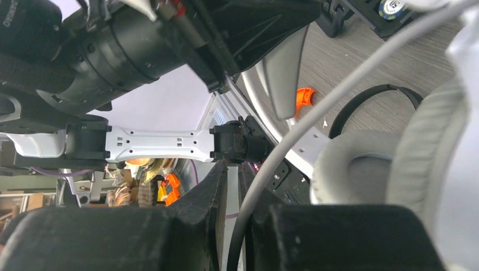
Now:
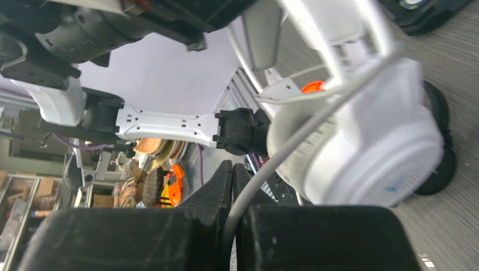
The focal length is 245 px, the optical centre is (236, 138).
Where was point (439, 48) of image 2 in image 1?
[419, 55]
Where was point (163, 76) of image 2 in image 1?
[148, 90]
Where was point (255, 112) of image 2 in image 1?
[244, 118]
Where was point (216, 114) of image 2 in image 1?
[211, 130]
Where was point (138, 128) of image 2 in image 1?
[130, 151]
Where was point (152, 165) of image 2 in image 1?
[146, 177]
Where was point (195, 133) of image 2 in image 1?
[192, 151]
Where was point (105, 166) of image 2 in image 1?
[99, 186]
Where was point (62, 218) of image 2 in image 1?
on the gripper
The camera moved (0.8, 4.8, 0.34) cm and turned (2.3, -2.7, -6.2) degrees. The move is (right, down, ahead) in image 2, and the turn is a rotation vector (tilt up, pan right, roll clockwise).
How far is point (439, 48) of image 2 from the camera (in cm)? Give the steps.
In image 1: (419, 55)
Lens distortion: small
Without the rotation = (419, 55) rotated by (-2.3, 2.7, 6.2) degrees = (443, 84)
Disparity in y = 84 - 48 = 36 px
Pixels from centre = 84 - 138 = -54 px
Depth = (focal length × move down - pixels from centre × move ahead) / disparity = (245 × 4.8 - (-54) × 0.34) / 36 = (1176 - (-18.36)) / 36 = 1194.36 / 36 = 33.2 cm
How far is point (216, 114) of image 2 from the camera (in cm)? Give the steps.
In image 1: (211, 130)
Lens distortion: small
Without the rotation = (211, 130) rotated by (-2.3, 2.7, 6.2) degrees = (223, 138)
Disparity in y = 138 - 114 = 24 px
Pixels from centre = 138 - 138 = 0 px
Depth = (focal length × move down - pixels from centre × move ahead) / disparity = (245 × 4.8 - 0 × 0.34) / 24 = (1176 - 0) / 24 = 1176 / 24 = 49.0 cm
